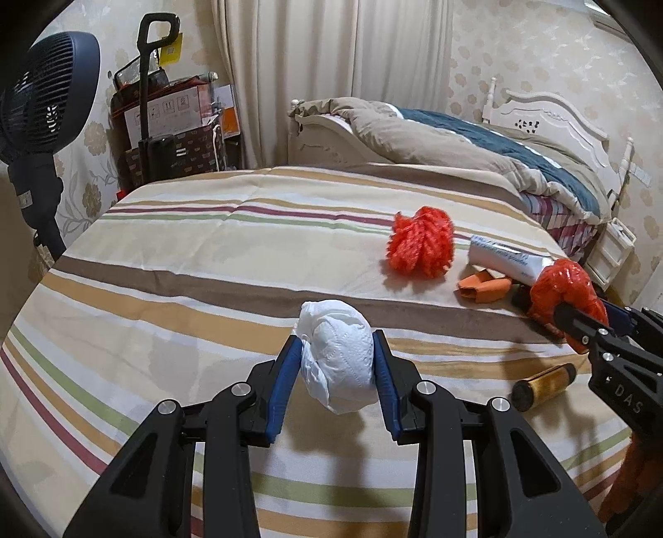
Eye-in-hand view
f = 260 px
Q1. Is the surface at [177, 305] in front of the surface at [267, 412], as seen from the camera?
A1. Nope.

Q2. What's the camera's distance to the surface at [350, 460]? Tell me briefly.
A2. About 11.1 centimeters from the camera.

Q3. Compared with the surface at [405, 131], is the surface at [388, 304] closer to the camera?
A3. Yep.

